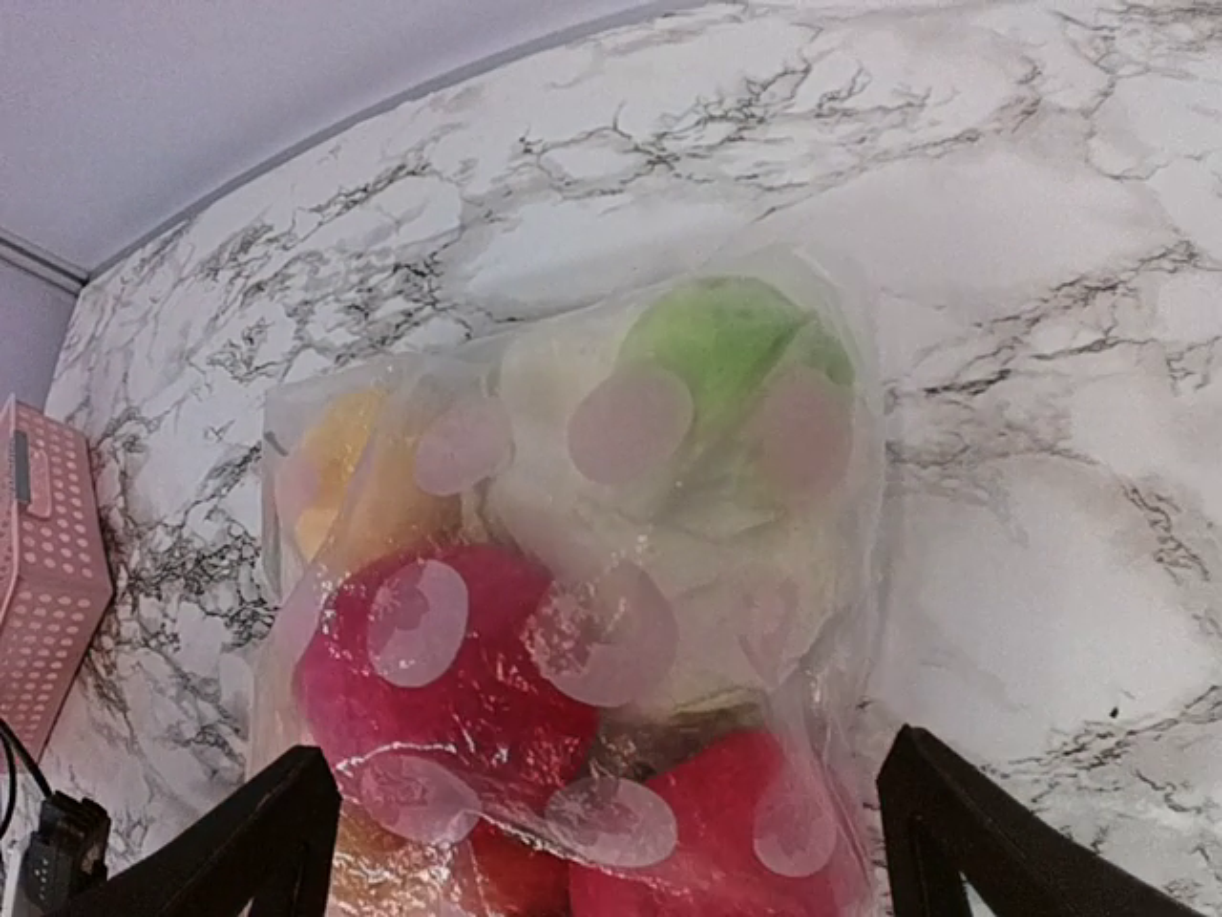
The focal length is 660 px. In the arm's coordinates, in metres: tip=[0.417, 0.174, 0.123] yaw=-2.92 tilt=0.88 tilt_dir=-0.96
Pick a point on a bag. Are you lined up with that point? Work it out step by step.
Bag: pixel (842, 574)
Spot straight below the gripper: (753, 723)
Error right in the picture ≈ 0.031 m
Error up in the picture ≈ 0.044 m
Picture right, in the arm's axes = (cos(yaw), sin(yaw)) = (cos(-2.92), sin(-2.92)) = (-0.976, -0.220)
Picture up, in the arm's axes = (-sin(yaw), cos(yaw)) = (0.220, -0.976)
Move = error right · picture right + error up · picture up = 0.031 · (-0.976, -0.220) + 0.044 · (0.220, -0.976) = (-0.021, -0.050) m
Target = tip + move = (0.417, 0.174) + (-0.021, -0.050) = (0.396, 0.124) m
Distance to move = √((-0.021)² + (-0.050)²) = 0.054 m
Lined up (within 0.02 m)? 0.054 ≥ 0.02, so no
